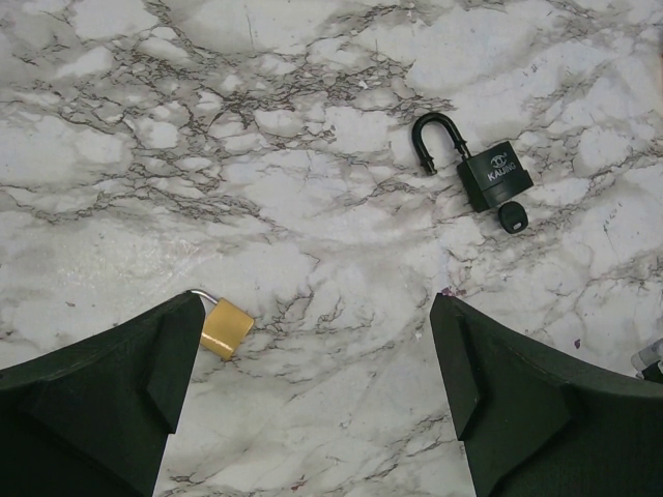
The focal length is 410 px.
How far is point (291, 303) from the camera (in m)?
0.326
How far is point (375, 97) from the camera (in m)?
0.356
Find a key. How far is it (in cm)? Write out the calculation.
Pixel: (510, 217)
Edge pixels: (505, 203), (520, 231)
Size in the image = sqrt((520 - 505)^2 + (231 - 203)^2) = 32 px
Physical size ≈ 3.0 cm
Depth = focal length * physical size / size in the image = 410 * 3.0 / 32 = 38.4 cm
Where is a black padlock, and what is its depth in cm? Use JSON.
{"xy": [496, 176], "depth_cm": 35.2}
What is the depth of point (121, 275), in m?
0.295
